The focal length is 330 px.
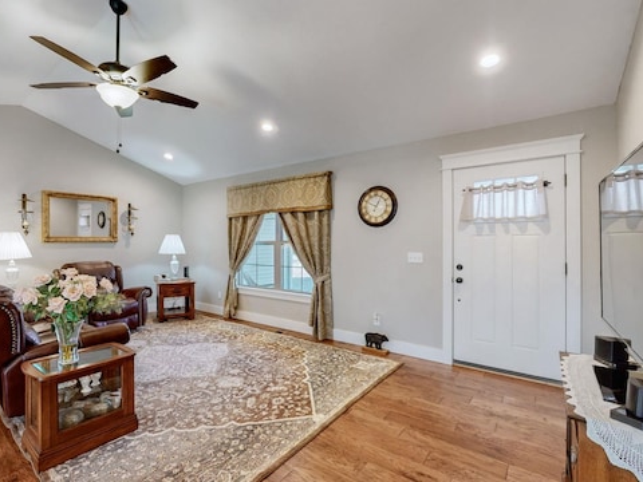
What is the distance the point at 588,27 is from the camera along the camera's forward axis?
7.91ft

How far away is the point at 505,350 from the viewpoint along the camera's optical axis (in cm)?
349

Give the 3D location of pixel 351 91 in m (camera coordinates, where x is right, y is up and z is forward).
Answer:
(0.26, 1.42, 3.18)

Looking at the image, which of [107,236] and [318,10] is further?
[107,236]

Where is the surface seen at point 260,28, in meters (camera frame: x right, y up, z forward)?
(-0.49, 1.65, 2.50)

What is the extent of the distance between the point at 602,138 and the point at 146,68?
3758mm

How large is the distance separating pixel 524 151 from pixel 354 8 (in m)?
2.15

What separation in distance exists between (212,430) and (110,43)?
348 cm

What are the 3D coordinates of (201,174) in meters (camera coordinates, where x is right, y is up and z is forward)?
(-2.15, 1.17, 5.56)

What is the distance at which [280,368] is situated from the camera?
129 inches

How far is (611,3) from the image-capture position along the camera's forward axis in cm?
224

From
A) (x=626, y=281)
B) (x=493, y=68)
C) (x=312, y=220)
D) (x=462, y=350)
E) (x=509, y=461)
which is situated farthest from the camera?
(x=312, y=220)

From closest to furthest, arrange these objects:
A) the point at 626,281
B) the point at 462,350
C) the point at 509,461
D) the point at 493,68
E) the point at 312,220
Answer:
1. the point at 626,281
2. the point at 509,461
3. the point at 493,68
4. the point at 462,350
5. the point at 312,220

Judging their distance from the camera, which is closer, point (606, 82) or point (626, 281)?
point (626, 281)

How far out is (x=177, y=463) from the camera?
1.82 m

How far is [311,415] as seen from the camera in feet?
8.02

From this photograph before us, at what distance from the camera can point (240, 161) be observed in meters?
4.89

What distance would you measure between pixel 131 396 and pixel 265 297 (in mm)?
3031

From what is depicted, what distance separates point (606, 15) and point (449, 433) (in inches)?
114

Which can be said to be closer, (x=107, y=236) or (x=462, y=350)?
(x=462, y=350)

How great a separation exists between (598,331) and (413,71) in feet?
8.97

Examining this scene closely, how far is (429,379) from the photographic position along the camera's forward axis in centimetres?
329

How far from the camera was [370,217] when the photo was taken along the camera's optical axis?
4.16 metres
